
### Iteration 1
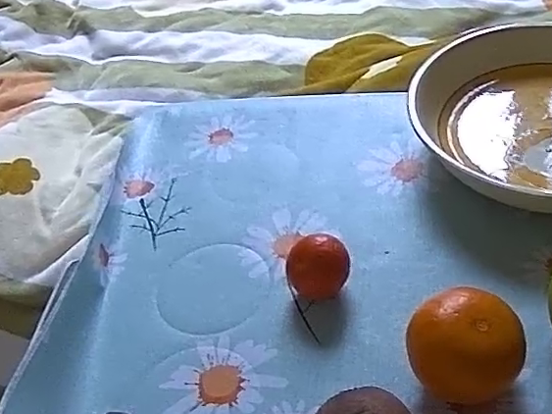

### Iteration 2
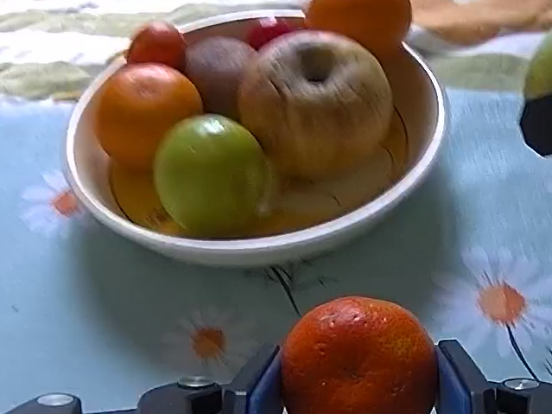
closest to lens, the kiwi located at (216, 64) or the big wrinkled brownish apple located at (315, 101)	big wrinkled brownish apple
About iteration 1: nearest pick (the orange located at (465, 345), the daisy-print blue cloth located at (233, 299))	orange
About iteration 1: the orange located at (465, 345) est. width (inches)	2.3
